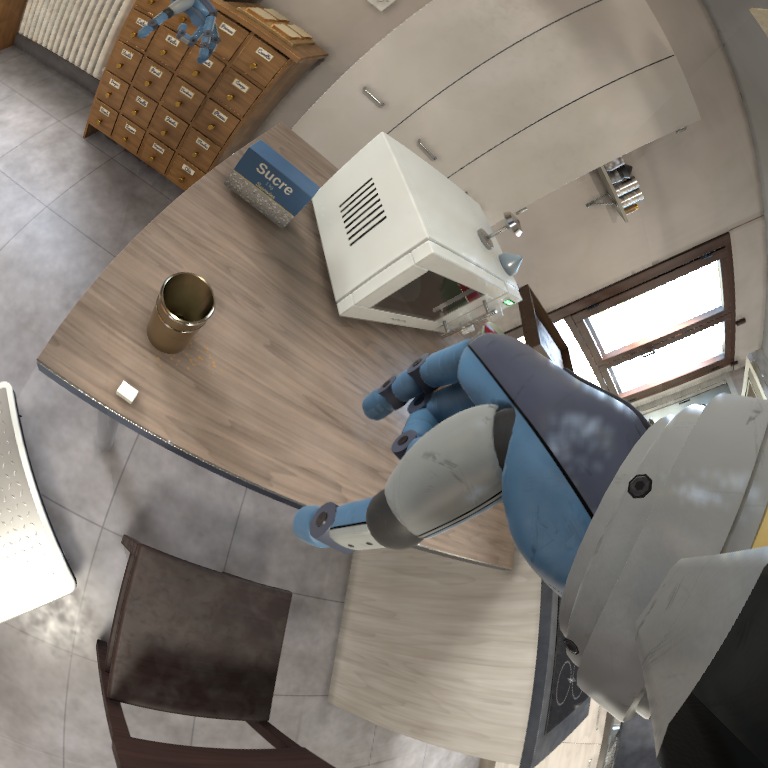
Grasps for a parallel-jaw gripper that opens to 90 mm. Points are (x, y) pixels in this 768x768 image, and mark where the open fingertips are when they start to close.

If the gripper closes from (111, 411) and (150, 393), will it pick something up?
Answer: No

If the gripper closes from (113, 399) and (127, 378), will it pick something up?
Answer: Yes

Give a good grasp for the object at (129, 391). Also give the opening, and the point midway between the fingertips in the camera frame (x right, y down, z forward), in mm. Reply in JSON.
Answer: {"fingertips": [[119, 405], [134, 382]], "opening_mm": 40, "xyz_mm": [-338, 13, 380]}

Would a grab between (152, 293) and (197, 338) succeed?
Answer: Yes

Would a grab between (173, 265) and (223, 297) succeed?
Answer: No

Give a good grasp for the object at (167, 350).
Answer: [[154, 292], [209, 325]]

